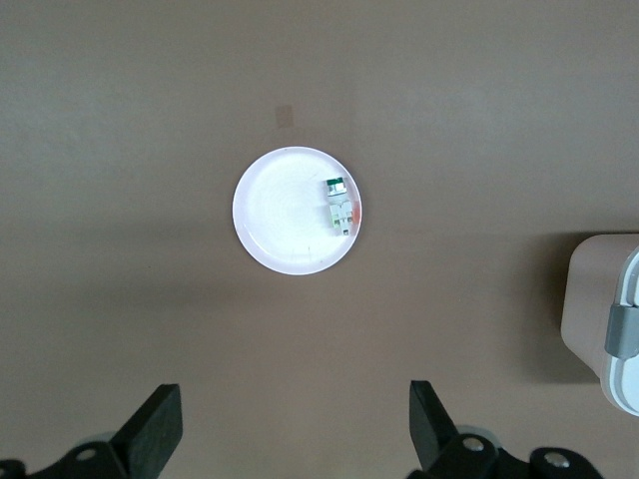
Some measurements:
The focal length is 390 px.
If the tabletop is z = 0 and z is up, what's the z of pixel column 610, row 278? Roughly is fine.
Approx. 0.12 metres
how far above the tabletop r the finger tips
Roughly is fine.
Approx. 0.42 metres
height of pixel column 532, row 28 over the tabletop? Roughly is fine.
Approx. 0.00 metres
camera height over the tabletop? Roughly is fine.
Approx. 0.57 metres
